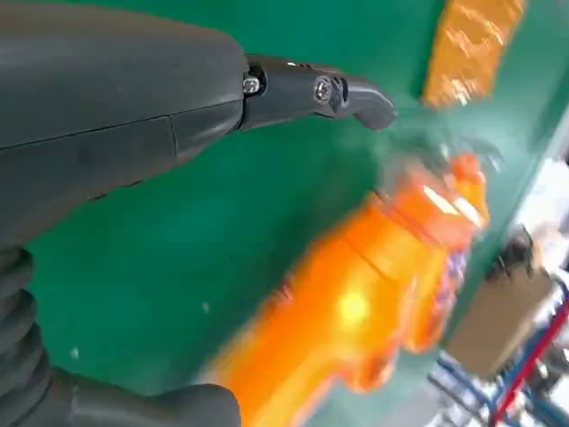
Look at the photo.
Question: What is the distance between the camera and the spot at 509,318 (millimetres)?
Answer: Around 752 mm.

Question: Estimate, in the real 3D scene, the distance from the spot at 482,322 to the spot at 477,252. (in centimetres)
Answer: Around 20.7 cm.

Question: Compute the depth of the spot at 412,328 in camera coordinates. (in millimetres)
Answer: Around 466 mm.

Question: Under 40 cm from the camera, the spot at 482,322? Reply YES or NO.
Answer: NO.

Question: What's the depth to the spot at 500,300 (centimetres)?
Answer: Around 76.3 cm.

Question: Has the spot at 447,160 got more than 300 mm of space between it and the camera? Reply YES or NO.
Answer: YES.

